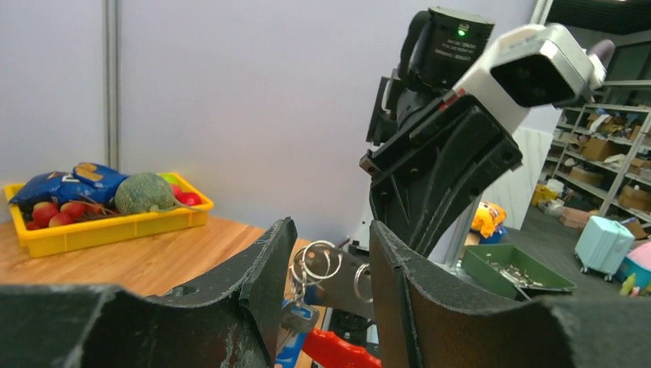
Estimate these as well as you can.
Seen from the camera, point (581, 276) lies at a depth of 10 ft.
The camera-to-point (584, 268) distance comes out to 10 ft.
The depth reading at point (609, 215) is 14 ft.
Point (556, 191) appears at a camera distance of 16 ft.
